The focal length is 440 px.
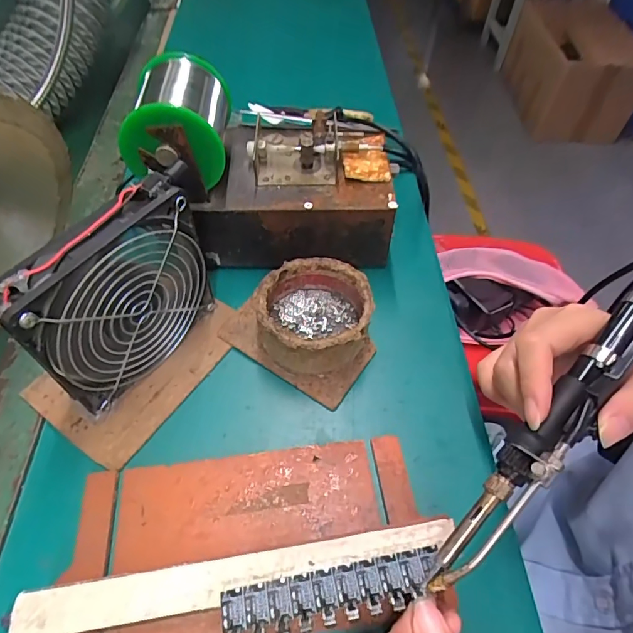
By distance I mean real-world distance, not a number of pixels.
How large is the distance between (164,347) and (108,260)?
96mm

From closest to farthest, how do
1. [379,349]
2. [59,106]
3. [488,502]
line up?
[488,502], [379,349], [59,106]

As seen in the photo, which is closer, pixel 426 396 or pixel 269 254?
pixel 426 396

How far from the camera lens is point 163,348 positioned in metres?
0.32

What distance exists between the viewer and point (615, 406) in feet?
0.69

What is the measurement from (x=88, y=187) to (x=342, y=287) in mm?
291

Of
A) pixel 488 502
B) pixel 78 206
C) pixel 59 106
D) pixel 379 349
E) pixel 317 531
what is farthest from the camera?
pixel 59 106

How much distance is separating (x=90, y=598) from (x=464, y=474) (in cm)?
22.1

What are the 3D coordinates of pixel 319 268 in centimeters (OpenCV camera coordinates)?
(0.2, -3.8, 34.6)

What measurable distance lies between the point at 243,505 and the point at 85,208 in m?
0.33

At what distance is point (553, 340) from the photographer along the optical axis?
227 millimetres

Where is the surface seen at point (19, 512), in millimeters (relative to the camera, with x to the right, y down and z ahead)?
(-183, 121, 271)

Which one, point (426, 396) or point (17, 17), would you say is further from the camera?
point (17, 17)

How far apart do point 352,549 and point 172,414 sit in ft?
0.50

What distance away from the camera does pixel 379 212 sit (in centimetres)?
33.6

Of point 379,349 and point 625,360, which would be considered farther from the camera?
point 379,349

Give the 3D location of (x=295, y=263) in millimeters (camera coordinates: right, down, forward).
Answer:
(-16, -40, 338)

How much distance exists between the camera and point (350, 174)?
34.3 cm

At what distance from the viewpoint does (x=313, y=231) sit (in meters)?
0.35

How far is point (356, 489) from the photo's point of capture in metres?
0.27

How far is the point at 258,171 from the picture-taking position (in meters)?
0.34

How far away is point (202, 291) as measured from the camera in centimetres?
33.0

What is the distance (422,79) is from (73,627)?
8.140 feet
